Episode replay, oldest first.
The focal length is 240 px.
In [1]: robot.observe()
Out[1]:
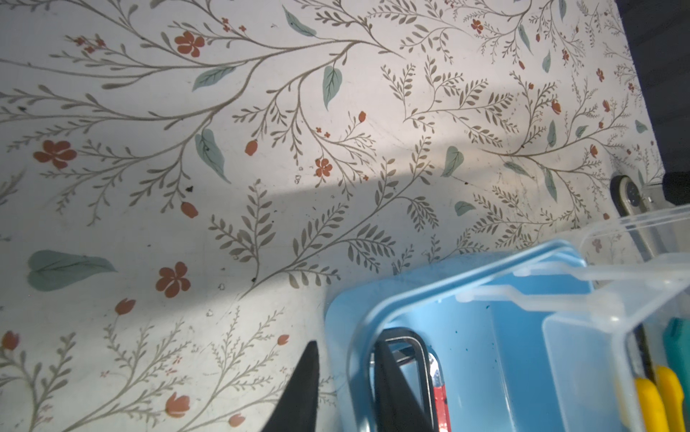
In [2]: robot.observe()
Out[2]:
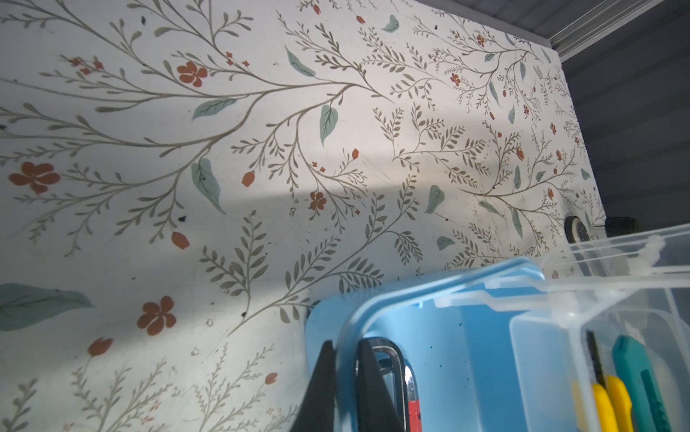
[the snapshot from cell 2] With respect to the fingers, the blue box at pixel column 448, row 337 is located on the right.
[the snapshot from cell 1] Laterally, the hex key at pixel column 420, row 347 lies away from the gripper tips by 50 millimeters to the right.
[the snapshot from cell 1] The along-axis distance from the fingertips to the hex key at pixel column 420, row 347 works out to 44 millimeters.
